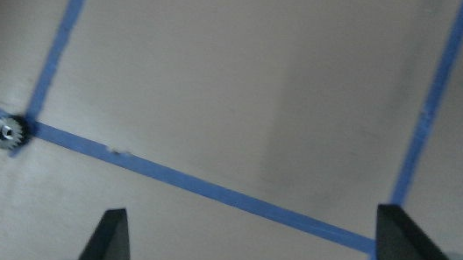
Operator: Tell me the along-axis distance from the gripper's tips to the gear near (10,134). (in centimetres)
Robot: 10.6 cm ahead.
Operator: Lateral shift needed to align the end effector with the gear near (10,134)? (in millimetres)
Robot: Approximately 150 mm to the left.
